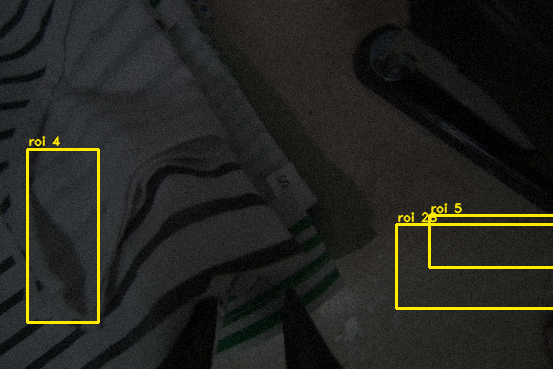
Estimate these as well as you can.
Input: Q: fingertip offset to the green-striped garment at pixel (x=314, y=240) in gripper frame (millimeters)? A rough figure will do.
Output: Right: 32 millimeters, up: 17 millimeters, forward: 22 millimeters.
